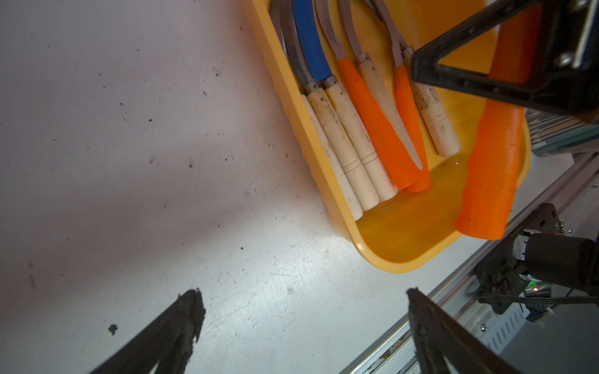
What's the distance from my viewpoint to point column 421, row 261? Tell me briefly. Around 17.1 centimeters.
Farther one, point column 87, row 123 or point column 523, row 40? Answer in a sentence. Point column 87, row 123 is the more distant one.
Identify whichever of point column 74, row 148 and point column 519, row 68 lies farther from the camera. Answer in a sentence. Point column 74, row 148 is the farther one.
